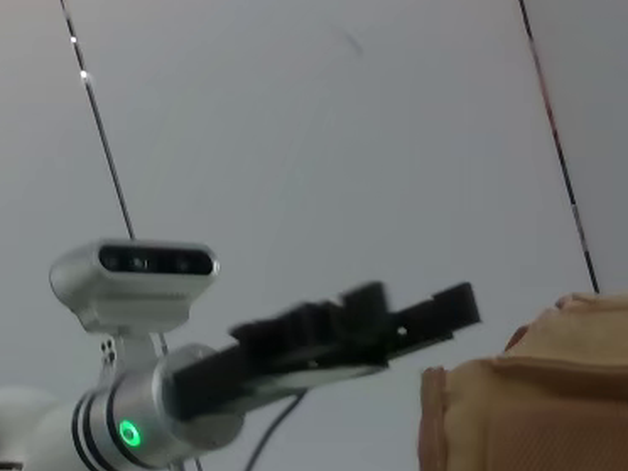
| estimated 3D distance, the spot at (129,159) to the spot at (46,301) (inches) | 6 |
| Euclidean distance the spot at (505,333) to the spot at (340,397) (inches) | 7 |
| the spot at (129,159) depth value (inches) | 34 |
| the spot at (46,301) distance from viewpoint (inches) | 34 |
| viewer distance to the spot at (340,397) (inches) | 36 |
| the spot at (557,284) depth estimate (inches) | 38 |
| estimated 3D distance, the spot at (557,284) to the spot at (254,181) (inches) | 12 |
